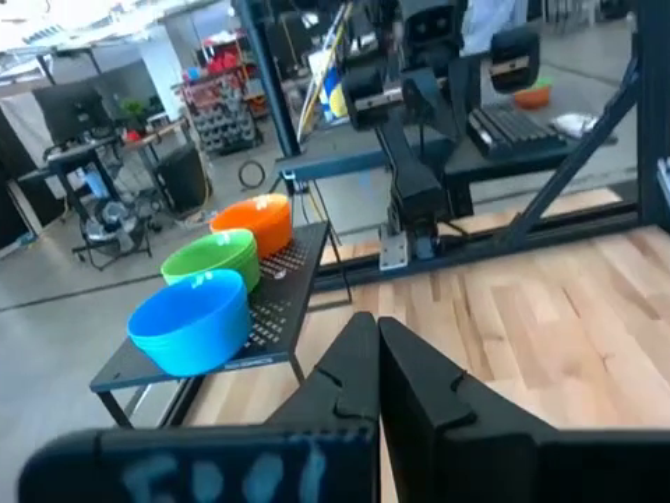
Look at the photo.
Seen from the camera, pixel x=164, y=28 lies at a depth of 4650 millimetres.
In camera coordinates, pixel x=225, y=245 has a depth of 618 millimetres.
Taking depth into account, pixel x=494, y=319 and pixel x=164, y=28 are 5083 millimetres apart.
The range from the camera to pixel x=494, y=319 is 616 millimetres.
